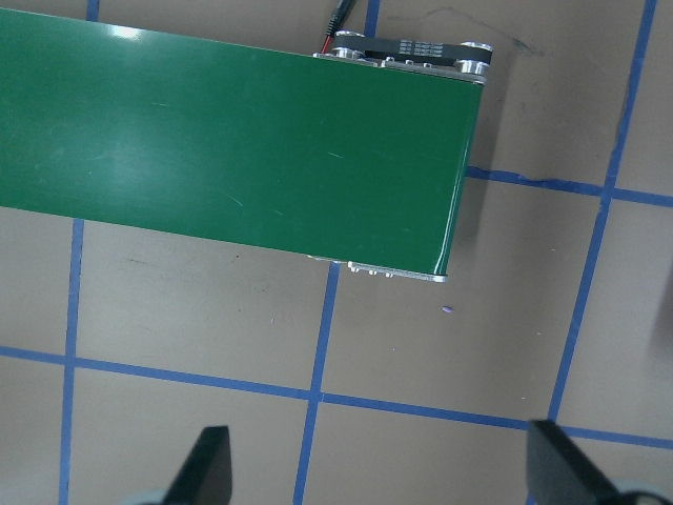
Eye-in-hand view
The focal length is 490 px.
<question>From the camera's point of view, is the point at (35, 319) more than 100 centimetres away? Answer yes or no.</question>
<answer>no</answer>
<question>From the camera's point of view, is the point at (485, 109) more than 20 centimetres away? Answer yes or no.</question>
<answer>yes</answer>
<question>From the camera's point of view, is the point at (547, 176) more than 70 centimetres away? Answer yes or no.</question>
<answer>no</answer>
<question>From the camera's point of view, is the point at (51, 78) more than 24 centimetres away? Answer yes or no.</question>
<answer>yes</answer>
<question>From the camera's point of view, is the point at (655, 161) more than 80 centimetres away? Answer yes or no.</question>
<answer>no</answer>
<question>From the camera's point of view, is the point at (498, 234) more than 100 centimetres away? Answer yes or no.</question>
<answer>no</answer>
